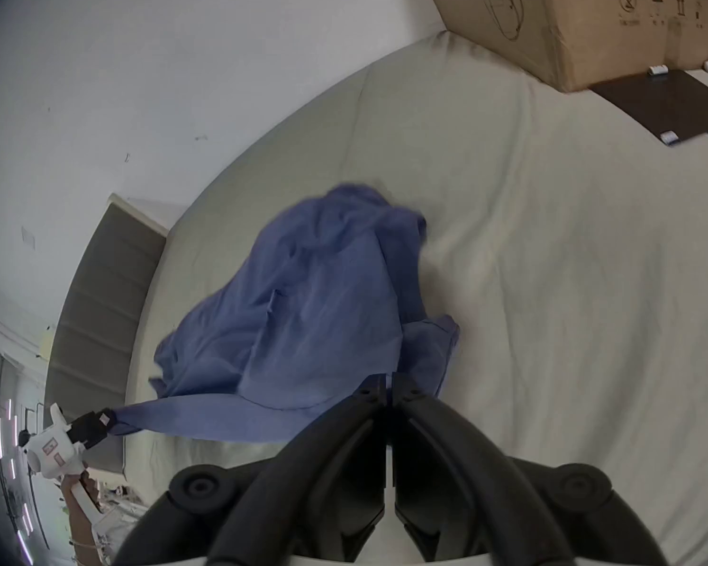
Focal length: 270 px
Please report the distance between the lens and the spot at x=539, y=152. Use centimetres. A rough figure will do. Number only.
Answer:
23
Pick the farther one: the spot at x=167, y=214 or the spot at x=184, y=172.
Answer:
spot at x=167, y=214
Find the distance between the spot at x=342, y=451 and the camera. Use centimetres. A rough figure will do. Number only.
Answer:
7
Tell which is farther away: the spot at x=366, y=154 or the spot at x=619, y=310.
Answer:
spot at x=366, y=154
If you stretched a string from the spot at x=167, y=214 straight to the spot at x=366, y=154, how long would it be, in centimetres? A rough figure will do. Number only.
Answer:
118
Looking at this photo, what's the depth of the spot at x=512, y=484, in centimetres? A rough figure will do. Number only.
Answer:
4
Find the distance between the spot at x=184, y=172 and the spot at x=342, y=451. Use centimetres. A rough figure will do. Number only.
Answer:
123
